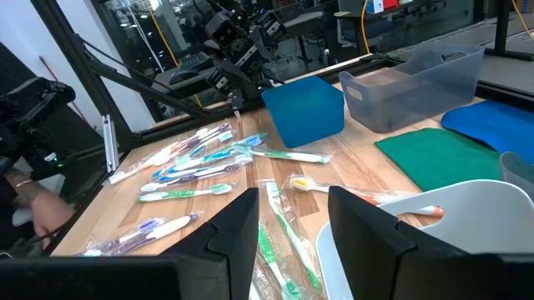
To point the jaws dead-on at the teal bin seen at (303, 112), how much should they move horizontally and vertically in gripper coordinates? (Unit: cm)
Right by 4.0cm, down by 4.6cm
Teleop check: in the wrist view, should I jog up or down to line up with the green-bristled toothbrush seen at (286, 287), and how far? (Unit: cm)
Down by 14.8cm
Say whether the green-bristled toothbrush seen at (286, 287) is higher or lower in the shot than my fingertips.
Lower
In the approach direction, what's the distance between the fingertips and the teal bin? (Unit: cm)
35.0cm
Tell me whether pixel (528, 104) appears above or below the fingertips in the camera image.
Above
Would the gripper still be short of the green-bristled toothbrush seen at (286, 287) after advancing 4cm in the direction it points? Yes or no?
Yes
